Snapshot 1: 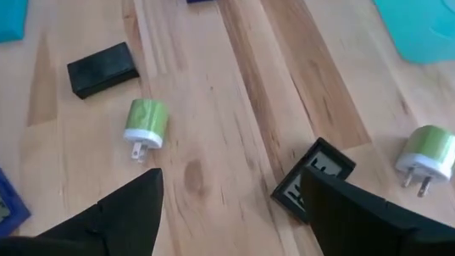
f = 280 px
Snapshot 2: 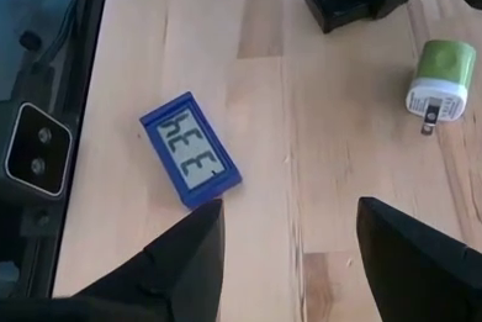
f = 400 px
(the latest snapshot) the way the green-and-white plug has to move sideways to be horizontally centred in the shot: left.
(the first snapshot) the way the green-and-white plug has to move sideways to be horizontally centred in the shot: right.
